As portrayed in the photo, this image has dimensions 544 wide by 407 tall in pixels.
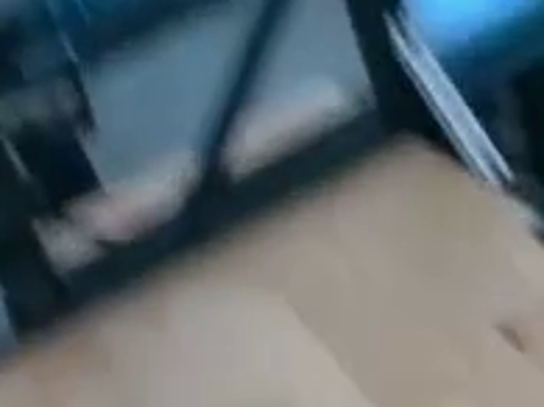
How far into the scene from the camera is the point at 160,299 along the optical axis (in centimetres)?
72.6

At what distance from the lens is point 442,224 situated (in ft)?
2.27

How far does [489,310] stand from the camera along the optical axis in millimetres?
606

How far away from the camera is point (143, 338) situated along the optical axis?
0.69m

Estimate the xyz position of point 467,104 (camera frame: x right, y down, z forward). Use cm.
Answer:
(14.4, -7.3, 73.4)

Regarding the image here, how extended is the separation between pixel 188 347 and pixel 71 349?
108 mm

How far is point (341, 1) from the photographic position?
835 mm

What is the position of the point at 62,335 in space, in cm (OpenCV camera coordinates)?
(-17.3, 10.9, 72.7)

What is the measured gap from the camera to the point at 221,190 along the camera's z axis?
2.606 feet

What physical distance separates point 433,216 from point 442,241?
0.03m

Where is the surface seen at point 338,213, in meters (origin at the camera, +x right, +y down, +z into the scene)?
(0.051, 0.009, 0.747)

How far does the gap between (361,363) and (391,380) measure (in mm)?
27

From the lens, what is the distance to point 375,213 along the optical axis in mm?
732

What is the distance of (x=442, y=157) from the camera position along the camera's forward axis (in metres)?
0.76

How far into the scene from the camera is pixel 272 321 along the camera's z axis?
25.98 inches
